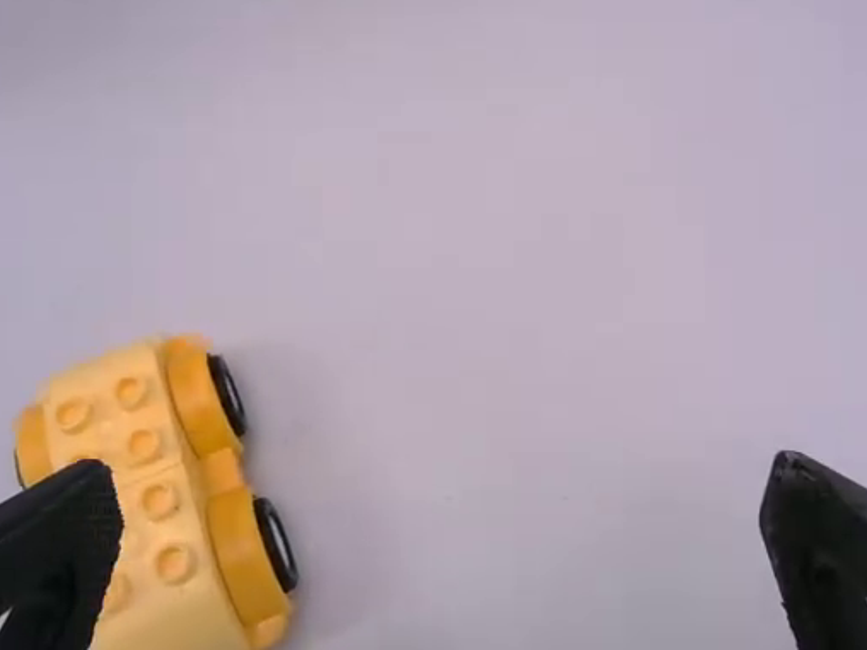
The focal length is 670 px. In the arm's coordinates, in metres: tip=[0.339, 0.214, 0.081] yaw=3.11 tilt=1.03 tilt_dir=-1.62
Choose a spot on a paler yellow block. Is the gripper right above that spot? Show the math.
Paler yellow block: pixel (205, 574)
Going straight down, the gripper lands at: (430, 592)
Error right in the picture: about -0.054 m
Error up in the picture: about -0.001 m
Picture right, in the arm's axes = (cos(yaw), sin(yaw)) = (cos(3.11), sin(3.11)) = (-1.000, 0.032)
Picture up, in the arm's axes = (-sin(yaw), cos(yaw)) = (-0.032, -1.000)
Move = error right * picture right + error up * picture up = -0.054 * (-1.000, 0.032) + (-0.001) * (-0.032, -1.000) = (0.054, -0.001) m
Target = tip + move = (0.339, 0.214) + (0.054, -0.001) = (0.393, 0.213) m
Length of the move = sqrt(0.054^2 + (-0.001)^2) = 0.054 m
Lined up (within 0.02 m)? 0.054 >= 0.02, so no
